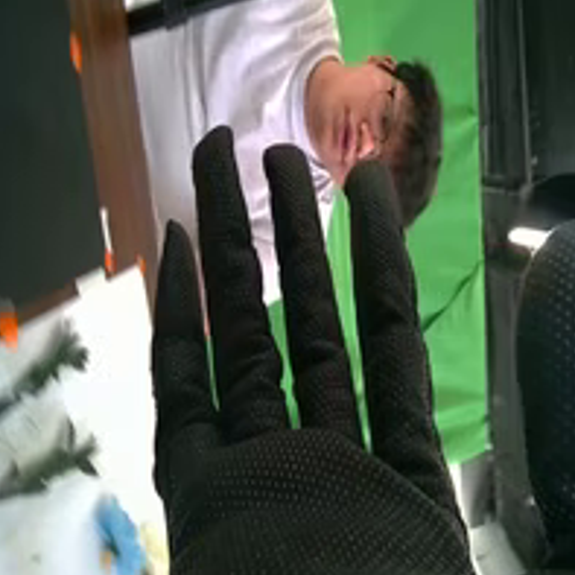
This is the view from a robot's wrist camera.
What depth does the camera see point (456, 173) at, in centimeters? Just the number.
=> 148.7
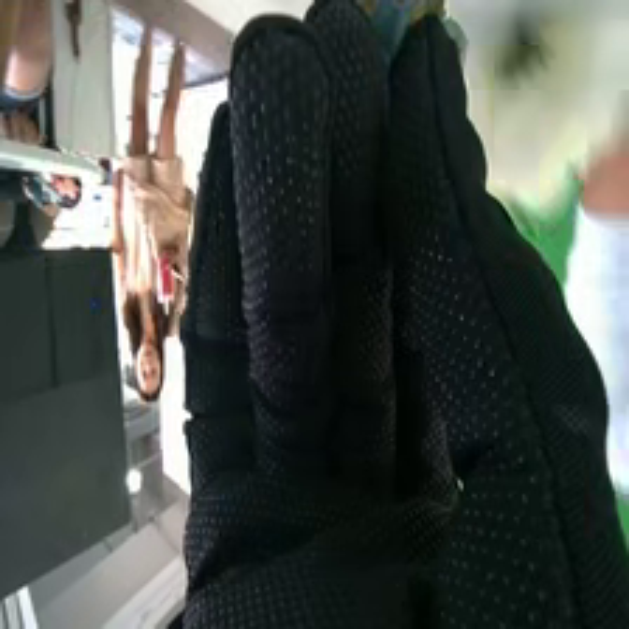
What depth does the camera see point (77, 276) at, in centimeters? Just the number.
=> 62.0
